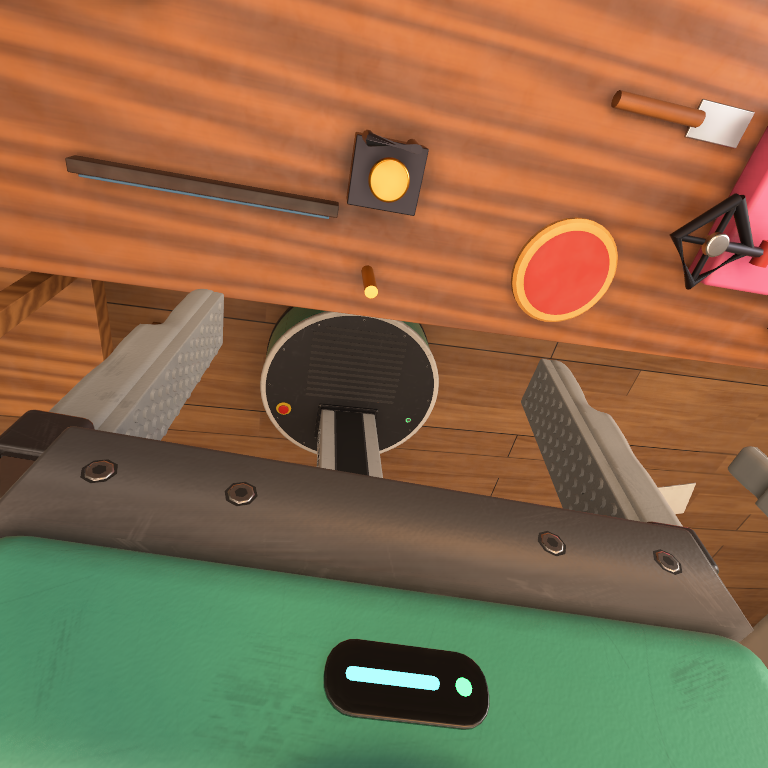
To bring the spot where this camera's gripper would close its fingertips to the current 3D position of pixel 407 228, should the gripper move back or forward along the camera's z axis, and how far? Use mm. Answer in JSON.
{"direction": "forward", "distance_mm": 558}

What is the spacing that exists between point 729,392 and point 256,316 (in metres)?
2.007

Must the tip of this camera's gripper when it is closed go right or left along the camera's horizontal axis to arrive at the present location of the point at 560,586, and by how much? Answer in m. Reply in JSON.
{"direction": "right", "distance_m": 0.027}

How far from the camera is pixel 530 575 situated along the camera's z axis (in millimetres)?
69

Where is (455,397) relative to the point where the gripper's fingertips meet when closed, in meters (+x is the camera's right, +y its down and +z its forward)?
(0.292, 0.067, 1.718)

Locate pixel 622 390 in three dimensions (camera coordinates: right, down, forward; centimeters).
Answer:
(100.5, 2.7, 194.6)

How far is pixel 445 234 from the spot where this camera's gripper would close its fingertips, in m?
0.620

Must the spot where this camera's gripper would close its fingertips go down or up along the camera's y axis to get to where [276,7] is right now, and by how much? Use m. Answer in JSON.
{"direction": "up", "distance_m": 0.447}

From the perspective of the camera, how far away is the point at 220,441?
1890mm

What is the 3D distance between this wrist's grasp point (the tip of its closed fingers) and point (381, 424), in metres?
1.421

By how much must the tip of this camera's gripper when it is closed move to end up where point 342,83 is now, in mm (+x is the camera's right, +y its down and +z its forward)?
(-54, -386, 447)

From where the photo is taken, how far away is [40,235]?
2.221 feet

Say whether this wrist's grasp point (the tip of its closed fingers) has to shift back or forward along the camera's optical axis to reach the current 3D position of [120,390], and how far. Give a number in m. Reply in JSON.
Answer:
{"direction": "back", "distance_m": 0.063}

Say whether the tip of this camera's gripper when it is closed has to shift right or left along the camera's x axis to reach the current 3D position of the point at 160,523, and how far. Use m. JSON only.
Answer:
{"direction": "left", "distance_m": 0.030}

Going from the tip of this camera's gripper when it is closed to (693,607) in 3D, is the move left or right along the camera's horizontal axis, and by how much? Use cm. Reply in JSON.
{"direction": "right", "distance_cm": 4.8}

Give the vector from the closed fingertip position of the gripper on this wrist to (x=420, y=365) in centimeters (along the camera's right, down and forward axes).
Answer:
(11.6, -4.7, 130.0)

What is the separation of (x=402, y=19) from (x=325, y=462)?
99.9 centimetres

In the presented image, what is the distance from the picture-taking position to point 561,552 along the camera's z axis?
2.93 inches

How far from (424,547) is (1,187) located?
2.741 feet

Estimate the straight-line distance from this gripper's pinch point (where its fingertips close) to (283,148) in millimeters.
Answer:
593
